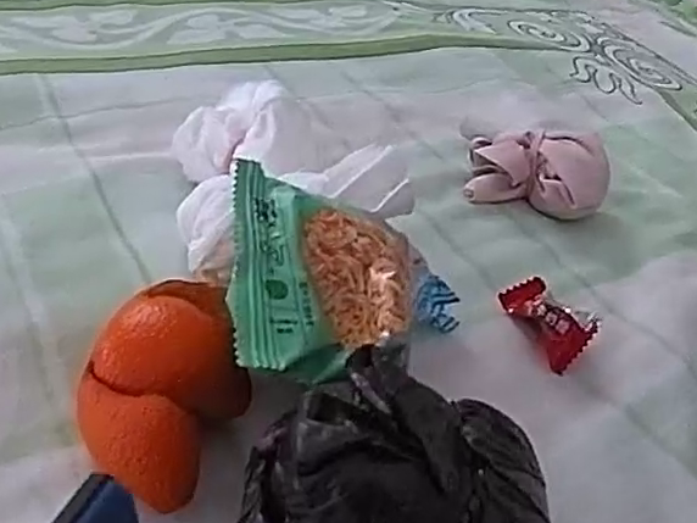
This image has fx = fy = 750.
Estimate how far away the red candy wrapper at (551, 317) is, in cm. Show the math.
True span ≈ 3.7 cm
Endpoints: (522, 279), (580, 355)
Span in pixels = √((580 - 522)² + (355 - 279)²) = 96 px
Distance = focal length · true span / span in pixels = 750 · 3.7 / 96 = 28.9 cm
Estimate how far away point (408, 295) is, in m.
0.216
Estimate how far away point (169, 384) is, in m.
0.180
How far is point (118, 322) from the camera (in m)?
0.188
